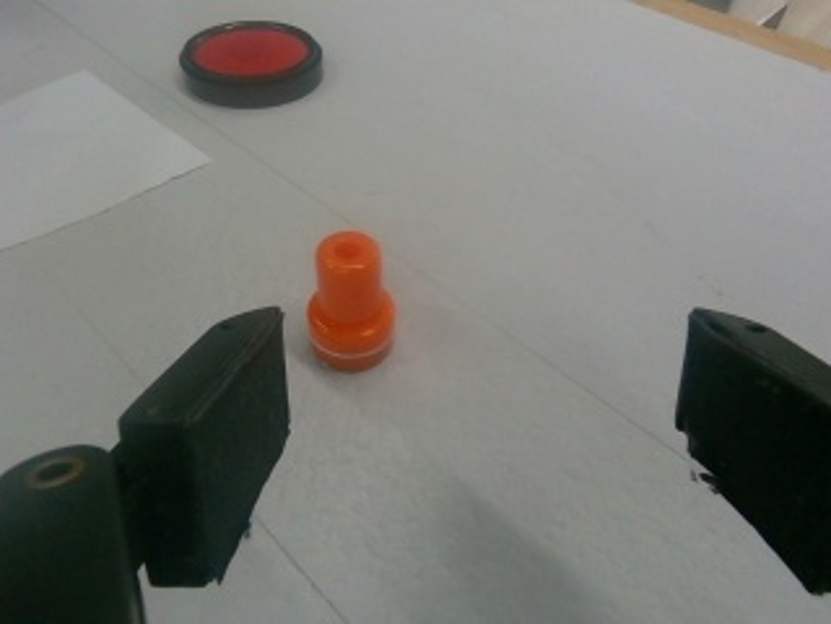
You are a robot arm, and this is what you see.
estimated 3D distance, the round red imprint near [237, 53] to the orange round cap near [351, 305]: 19 cm
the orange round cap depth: 16 cm
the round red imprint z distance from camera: 28 cm
